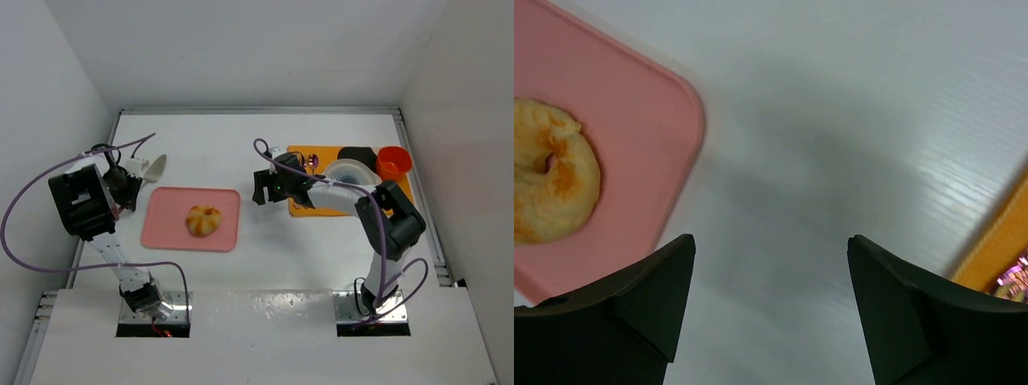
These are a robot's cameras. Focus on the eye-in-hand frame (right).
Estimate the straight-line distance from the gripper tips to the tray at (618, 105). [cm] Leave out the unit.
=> 15.5
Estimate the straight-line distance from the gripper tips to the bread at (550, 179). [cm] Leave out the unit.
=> 16.5
